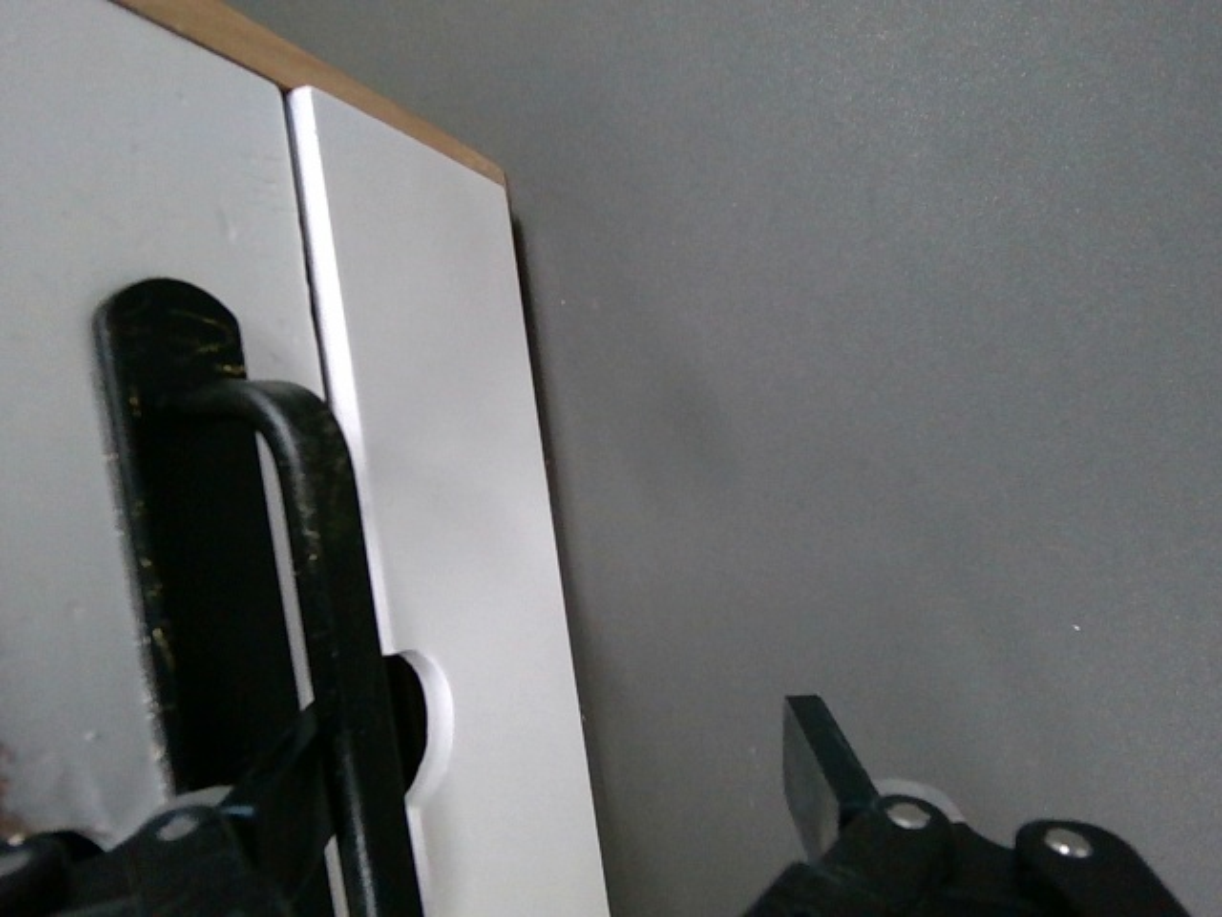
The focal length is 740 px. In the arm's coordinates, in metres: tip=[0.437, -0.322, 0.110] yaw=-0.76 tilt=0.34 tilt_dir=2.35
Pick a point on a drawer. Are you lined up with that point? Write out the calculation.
Drawer: pixel (438, 516)
Going straight down, the gripper lands at: (696, 610)
Offset right in the image ≈ -0.050 m
Offset up in the image ≈ 0.046 m
Image right, in the arm's axes = (cos(yaw), sin(yaw)) = (cos(-0.76), sin(-0.76)) = (0.725, -0.689)
Image up, in the arm's axes = (-sin(yaw), cos(yaw)) = (0.689, 0.725)
Move = offset right × image right + offset up × image up = -0.050 × (0.725, -0.689) + 0.046 × (0.689, 0.725) = (-0.005, 0.068) m
Target = tip + move = (0.437, -0.322) + (-0.005, 0.068) = (0.432, -0.254) m
Distance to move = √((-0.005)² + 0.068²) = 0.068 m
Lined up (within 0.02 m)? 0.068 ≥ 0.02, so no
